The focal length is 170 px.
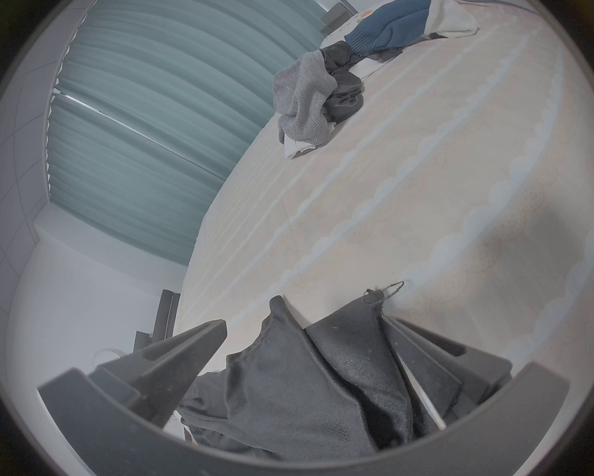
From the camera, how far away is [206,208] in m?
1.658

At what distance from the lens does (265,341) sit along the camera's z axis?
0.172 m

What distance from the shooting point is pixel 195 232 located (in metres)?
1.879

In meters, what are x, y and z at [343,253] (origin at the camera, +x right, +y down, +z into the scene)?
(0.042, 0.014, 0.147)

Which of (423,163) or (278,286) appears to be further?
(278,286)

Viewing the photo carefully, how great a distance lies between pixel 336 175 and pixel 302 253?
0.105 metres

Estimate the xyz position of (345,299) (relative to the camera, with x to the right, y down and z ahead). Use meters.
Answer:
(0.039, 0.050, 0.127)

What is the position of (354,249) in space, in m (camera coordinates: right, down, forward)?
(0.050, 0.010, 0.140)

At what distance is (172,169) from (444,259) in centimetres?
186.5

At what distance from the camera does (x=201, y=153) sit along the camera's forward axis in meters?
1.247

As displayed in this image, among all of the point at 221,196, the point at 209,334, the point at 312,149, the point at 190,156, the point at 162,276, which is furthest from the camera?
the point at 162,276

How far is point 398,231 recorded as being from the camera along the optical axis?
0.377 feet

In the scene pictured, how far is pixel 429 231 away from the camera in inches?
3.82

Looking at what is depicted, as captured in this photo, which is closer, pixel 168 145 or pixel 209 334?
pixel 209 334

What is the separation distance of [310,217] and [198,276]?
0.632 metres

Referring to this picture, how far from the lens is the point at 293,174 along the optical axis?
0.288m

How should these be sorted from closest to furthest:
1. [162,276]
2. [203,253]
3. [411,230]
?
[411,230]
[203,253]
[162,276]

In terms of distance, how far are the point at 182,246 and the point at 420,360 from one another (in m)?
2.569

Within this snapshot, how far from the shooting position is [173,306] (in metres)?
1.785

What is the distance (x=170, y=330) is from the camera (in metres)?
1.577

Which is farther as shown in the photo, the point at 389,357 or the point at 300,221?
the point at 300,221

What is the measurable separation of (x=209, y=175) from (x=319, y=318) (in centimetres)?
166.5

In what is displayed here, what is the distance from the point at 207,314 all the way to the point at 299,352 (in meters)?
0.336
